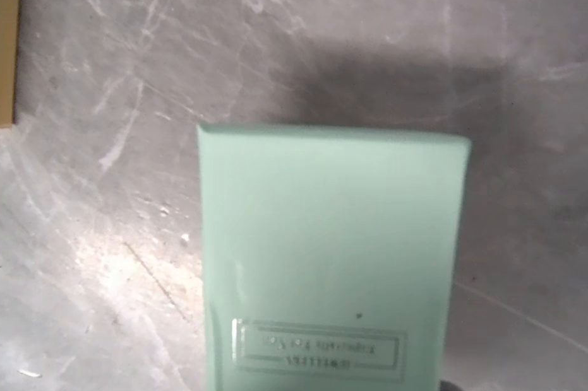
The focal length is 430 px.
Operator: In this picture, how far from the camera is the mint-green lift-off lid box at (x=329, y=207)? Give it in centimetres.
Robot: 8.0 centimetres
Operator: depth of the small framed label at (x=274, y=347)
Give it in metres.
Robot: 0.085 metres
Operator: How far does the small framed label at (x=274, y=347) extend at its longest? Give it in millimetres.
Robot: 34 millimetres
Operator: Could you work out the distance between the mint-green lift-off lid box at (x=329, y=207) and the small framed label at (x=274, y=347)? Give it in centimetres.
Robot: 2.8 centimetres
